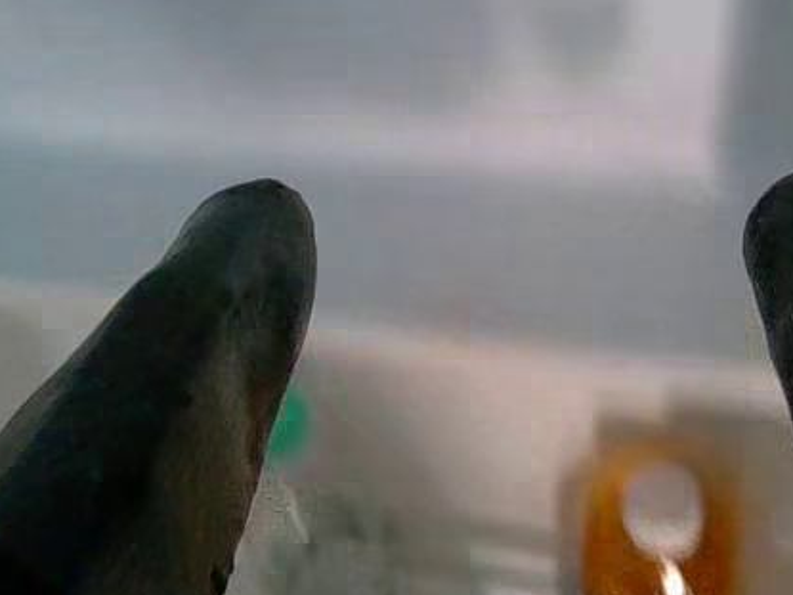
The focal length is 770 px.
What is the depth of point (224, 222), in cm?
8.5
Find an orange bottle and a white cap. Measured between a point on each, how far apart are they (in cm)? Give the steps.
Orange bottle: at (658, 530), depth ≈ 26.0 cm
White cap: at (664, 494), depth ≈ 26.6 cm
Offset in the image plane ≈ 1.1 cm
Depth offset = 26.6 - 26.0 = 0.6 cm
Straight-line distance = sqrt(offset in the image plane^2 + depth offset^2) = sqrt(1.1^2 + 0.6^2) = 1.3 cm
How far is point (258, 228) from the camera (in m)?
0.086
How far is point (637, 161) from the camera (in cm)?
19.1
